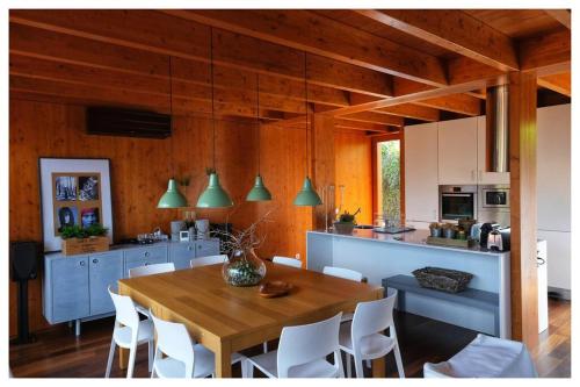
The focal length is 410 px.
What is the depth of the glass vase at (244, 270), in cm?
309.0
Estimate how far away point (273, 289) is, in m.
2.833
